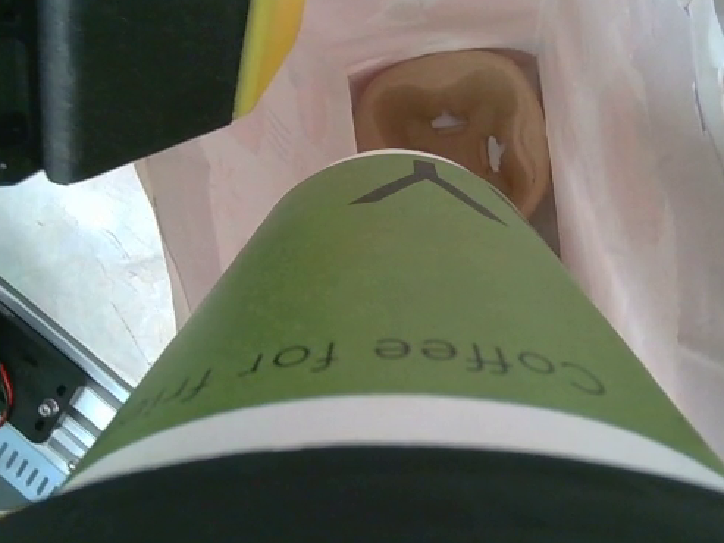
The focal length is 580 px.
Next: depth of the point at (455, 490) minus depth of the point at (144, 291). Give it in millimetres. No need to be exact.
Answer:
I'd say -381 mm.
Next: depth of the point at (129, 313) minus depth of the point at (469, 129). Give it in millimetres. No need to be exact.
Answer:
I'd say 74 mm.
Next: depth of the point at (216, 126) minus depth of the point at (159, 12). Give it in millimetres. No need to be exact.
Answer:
I'd say 21 mm.
